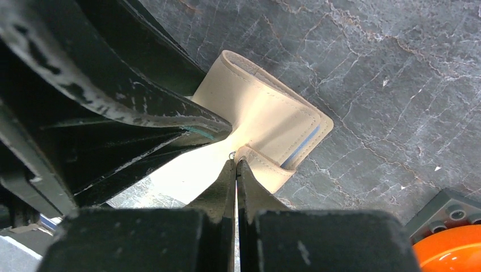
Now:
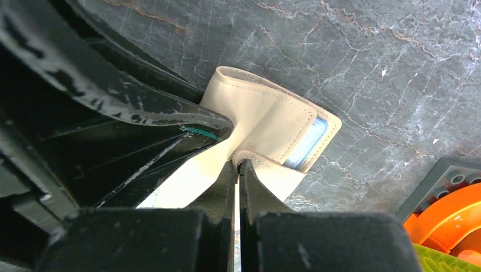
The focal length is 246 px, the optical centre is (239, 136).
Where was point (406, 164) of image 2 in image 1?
[402, 188]
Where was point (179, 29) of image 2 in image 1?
[189, 9]
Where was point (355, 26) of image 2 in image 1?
[358, 30]
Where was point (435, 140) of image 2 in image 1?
[437, 168]
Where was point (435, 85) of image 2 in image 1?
[440, 106]
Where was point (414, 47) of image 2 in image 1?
[420, 61]
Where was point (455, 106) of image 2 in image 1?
[463, 134]
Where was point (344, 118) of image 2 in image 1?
[339, 124]
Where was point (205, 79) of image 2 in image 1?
[207, 61]
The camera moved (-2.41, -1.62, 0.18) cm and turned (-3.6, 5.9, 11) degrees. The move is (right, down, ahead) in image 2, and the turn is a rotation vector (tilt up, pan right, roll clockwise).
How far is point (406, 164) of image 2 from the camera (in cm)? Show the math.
Match in image 1: (402, 188)
Lens distortion: small
Corrected for the turn = (402, 188) rotated by (3.6, -5.9, -11) degrees = (372, 142)
Disparity in x = 372 - 406 = -34 px
Pixels from centre = 372 - 239 = 133 px
Depth = (focal length * move right - pixels from centre * move ahead) / disparity = (246 * (-2.41) - 133 * 0.18) / (-34) = (-592.86 - 23.94) / (-34) = -616.8 / (-34) = 18.1 cm
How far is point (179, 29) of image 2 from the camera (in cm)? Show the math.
Match in image 1: (189, 9)
Lens distortion: small
Corrected for the turn = (189, 9) rotated by (3.6, -5.9, -11) degrees = (133, 0)
Disparity in x = 133 - 179 = -46 px
Pixels from centre = 133 - 239 = -106 px
Depth = (focal length * move right - pixels from centre * move ahead) / disparity = (246 * (-2.41) - (-106) * 0.18) / (-46) = (-592.86 - (-19.08)) / (-46) = -573.78 / (-46) = 12.5 cm
